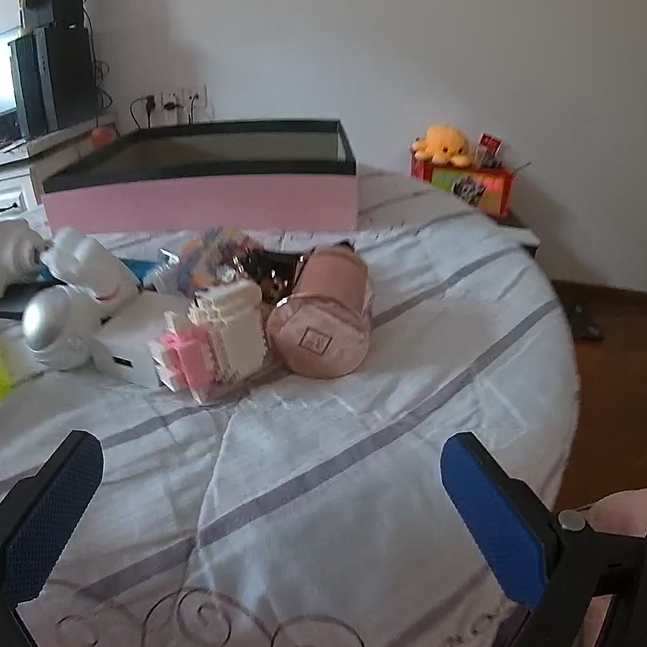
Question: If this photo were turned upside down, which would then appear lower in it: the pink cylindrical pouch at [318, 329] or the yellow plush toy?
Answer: The yellow plush toy

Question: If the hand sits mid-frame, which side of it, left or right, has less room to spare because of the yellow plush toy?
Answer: Right

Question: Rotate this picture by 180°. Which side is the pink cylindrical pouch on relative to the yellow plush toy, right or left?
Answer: Right

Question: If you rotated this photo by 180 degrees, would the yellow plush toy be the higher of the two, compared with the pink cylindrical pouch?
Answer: No

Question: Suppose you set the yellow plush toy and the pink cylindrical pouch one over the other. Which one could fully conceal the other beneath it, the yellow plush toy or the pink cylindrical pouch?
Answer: The yellow plush toy

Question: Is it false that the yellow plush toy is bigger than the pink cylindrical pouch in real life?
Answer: No

